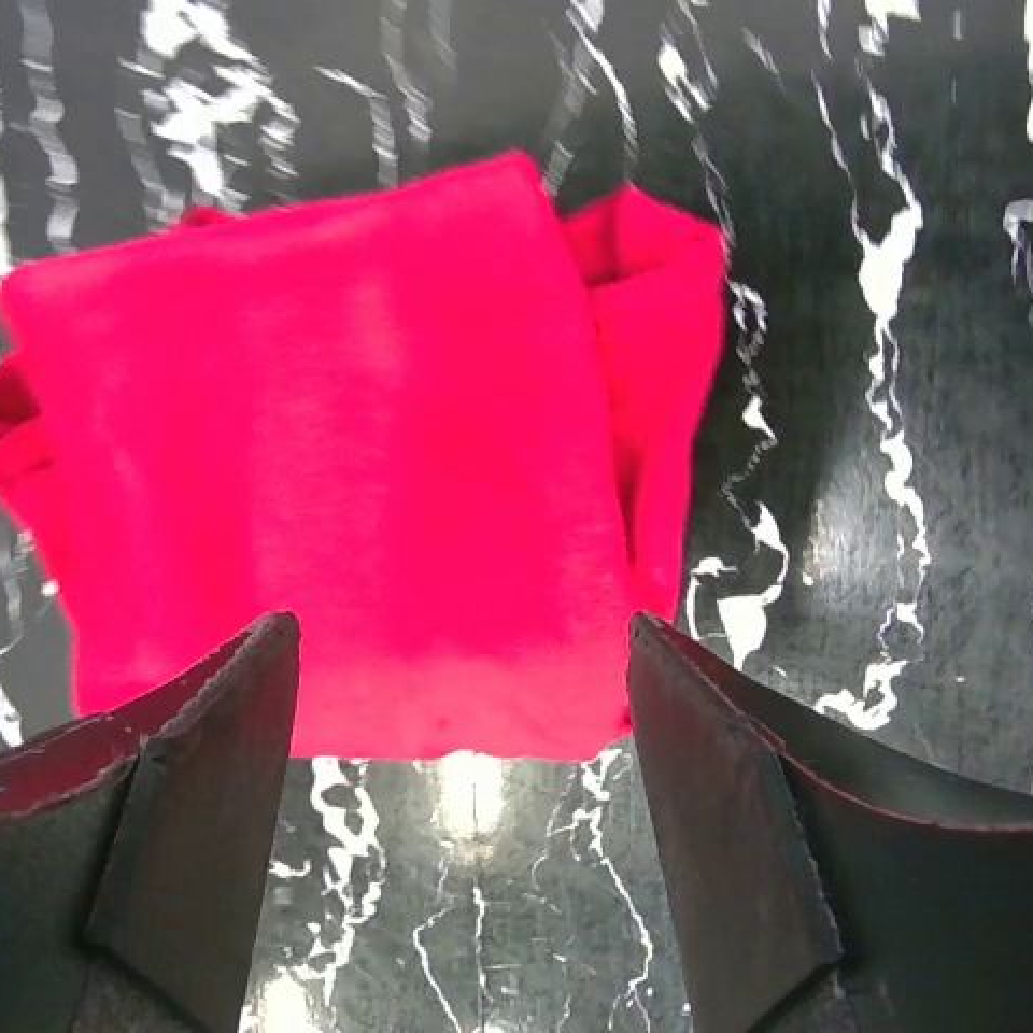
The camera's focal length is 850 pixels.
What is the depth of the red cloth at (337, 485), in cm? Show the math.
Real span ≈ 17.0 cm
Edges: (327, 753), (349, 200)
Span in pixels = √((349 − 327)² + (753 − 200)²) = 553 px
Distance = focal length × real span ÷ span in pixels = 850 × 17.0 ÷ 553 = 26.1 cm
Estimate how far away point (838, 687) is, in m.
0.252
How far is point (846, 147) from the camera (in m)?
0.232
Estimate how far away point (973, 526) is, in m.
0.235
